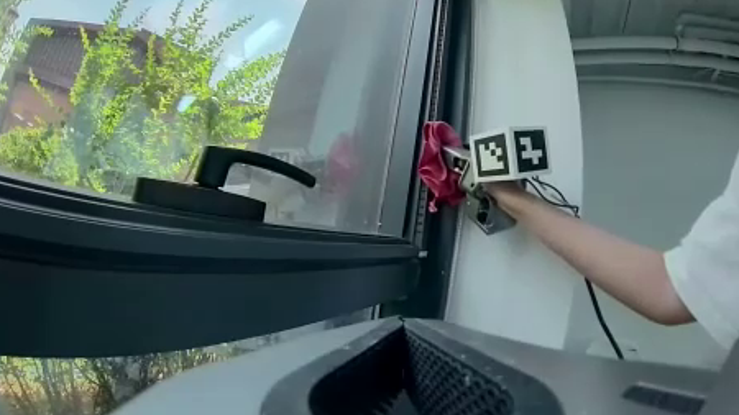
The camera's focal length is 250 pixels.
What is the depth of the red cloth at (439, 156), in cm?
44.7
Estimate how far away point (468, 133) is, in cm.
49.4
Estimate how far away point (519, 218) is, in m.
0.330
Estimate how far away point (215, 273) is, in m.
0.160
